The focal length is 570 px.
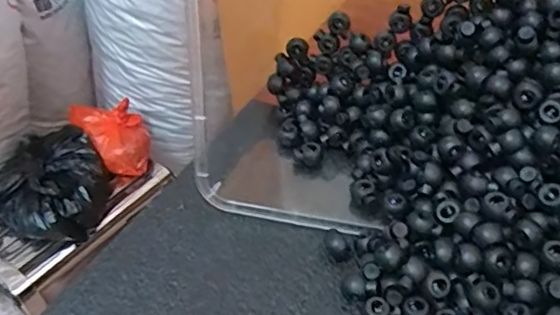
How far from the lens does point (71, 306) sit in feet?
1.164

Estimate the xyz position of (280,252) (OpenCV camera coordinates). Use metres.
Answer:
(0.000, 0.064, 0.379)

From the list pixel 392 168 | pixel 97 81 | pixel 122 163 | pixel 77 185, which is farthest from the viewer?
pixel 97 81

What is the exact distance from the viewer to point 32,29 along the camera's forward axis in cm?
90.3

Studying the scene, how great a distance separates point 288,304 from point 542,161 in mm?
185

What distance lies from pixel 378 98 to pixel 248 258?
158mm

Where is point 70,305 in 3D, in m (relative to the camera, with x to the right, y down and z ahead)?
(-0.131, 0.093, 0.355)

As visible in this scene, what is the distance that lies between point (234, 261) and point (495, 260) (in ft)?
0.534

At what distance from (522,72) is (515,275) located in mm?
140

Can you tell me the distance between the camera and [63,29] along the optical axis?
3.096 ft

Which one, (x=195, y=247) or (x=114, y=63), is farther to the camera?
(x=114, y=63)

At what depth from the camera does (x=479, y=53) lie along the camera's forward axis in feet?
1.312

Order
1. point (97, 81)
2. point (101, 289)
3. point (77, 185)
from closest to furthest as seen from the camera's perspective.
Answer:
1. point (101, 289)
2. point (77, 185)
3. point (97, 81)

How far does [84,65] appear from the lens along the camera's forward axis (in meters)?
1.021

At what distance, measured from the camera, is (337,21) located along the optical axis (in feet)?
1.449

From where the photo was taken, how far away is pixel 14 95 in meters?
0.830

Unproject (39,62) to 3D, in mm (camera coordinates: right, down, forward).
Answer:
(-407, -161, 956)

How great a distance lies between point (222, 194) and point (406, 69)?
0.175m

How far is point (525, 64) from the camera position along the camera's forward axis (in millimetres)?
382

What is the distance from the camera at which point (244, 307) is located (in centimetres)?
35.1

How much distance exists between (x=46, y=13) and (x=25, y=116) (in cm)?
16.7

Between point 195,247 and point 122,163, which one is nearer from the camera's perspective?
point 195,247

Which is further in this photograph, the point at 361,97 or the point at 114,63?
the point at 114,63
